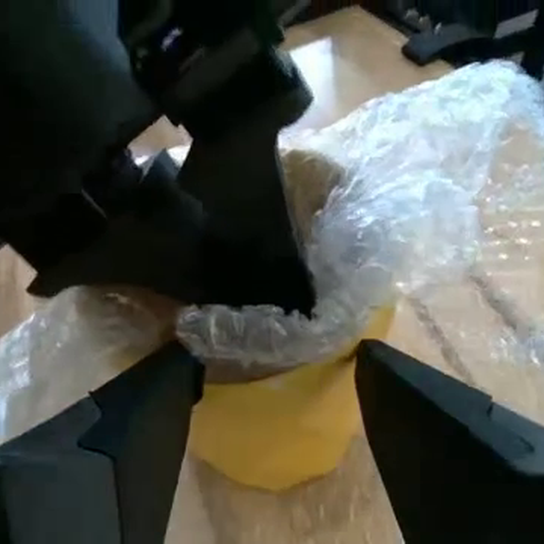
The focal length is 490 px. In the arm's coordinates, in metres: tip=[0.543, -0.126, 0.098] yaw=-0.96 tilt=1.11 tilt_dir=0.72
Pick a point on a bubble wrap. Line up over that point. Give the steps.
Bubble wrap: at (250, 327)
Going straight down, the gripper lands at: (276, 362)
Gap right in the picture ~ -0.005 m
Gap up in the picture ~ 0.002 m
Picture right, in the arm's axes = (cos(yaw), sin(yaw)) = (cos(-0.96), sin(-0.96)) = (0.574, -0.819)
Picture up, in the arm's axes = (-sin(yaw), cos(yaw)) = (0.819, 0.574)
Move = gap right * picture right + gap up * picture up = -0.005 * (0.574, -0.819) + 0.002 * (0.819, 0.574) = (-0.001, 0.005) m
Target = tip + move = (0.543, -0.126) + (-0.001, 0.005) = (0.542, -0.121) m
Length of the move = sqrt((-0.001)**2 + 0.005**2) = 0.005 m
Lined up before moving (within 0.02 m)? 0.005 < 0.02, so yes
